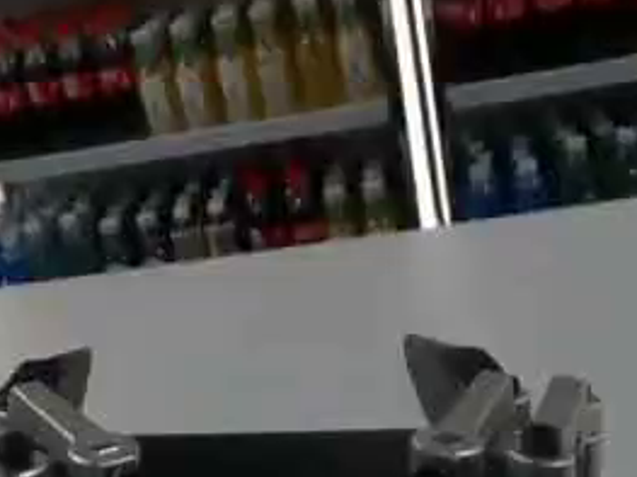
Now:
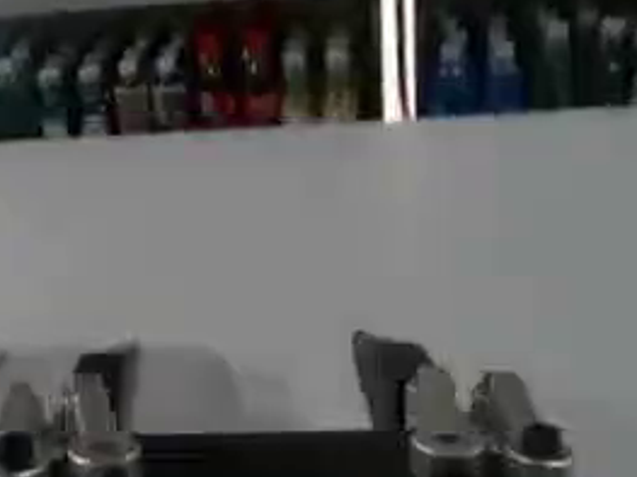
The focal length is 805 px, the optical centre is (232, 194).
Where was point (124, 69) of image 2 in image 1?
[178, 213]
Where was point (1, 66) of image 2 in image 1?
[64, 220]
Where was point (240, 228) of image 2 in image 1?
[295, 324]
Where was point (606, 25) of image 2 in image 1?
[621, 135]
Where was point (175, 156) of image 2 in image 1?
[235, 273]
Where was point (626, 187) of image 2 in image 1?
[617, 264]
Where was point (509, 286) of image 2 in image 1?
[520, 348]
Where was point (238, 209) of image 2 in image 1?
[292, 309]
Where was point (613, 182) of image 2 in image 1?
[607, 261]
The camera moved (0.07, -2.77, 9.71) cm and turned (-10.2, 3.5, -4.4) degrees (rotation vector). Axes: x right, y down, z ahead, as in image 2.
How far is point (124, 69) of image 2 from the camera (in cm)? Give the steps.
In image 1: (178, 213)
Lens distortion: small
With the camera's turn undone = (178, 213) rotated by (10.2, -3.5, 4.4) degrees = (132, 62)
Shift in x = 132 − 124 = 8 px, too small to triangulate
Estimated depth ≈ 136.9 cm
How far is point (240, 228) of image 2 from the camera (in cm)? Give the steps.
In image 1: (295, 324)
Lens distortion: small
With the camera's turn undone = (295, 324) rotated by (10.2, -3.5, 4.4) degrees = (241, 182)
Shift in y = 182 − 228 = -46 px
Pixels from centre = 182 − 194 = -12 px
Depth = (focal length × move down − pixels from centre × move ahead) ÷ shift = (805 × (-2.77) − (-12) × 9.71) ÷ (-46) = (-2229.85 − (-116.52)) ÷ (-46) = -2113.33 ÷ (-46) = 45.9 cm
